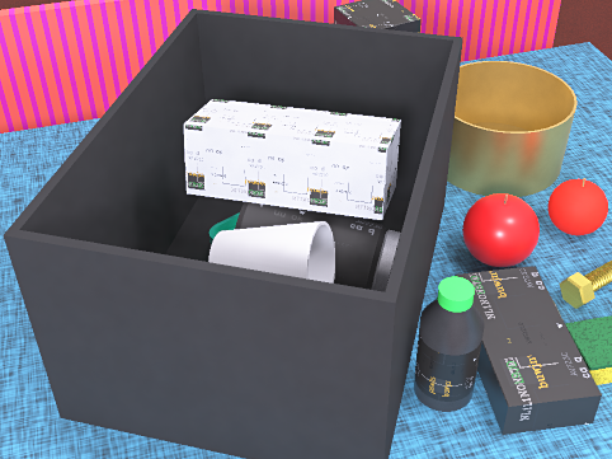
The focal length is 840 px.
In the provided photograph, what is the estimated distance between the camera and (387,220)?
0.987m

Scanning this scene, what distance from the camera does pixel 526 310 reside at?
2.684ft

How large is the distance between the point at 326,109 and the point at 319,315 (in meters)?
0.409

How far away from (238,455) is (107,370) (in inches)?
5.40

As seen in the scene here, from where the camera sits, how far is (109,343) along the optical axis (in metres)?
0.689

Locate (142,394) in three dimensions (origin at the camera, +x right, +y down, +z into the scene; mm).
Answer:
(-139, 141, 722)

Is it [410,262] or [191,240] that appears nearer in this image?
[410,262]

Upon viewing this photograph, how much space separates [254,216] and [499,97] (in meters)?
0.483

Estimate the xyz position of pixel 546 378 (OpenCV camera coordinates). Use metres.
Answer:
(0.215, 0.132, 0.754)

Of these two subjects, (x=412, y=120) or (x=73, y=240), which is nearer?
(x=73, y=240)

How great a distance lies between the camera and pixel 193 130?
0.766 meters

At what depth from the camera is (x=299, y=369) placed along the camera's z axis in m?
0.647

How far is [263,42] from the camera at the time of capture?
0.927m

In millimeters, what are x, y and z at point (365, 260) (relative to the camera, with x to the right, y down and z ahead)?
(53, 28, 764)

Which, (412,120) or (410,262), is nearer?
(410,262)

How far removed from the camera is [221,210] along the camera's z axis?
3.300 ft

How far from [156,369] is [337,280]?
18.4cm

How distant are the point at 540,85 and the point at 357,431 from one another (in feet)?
1.938

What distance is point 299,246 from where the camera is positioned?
0.700m

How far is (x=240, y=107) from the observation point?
810 millimetres

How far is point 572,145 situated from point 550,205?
18.7 centimetres
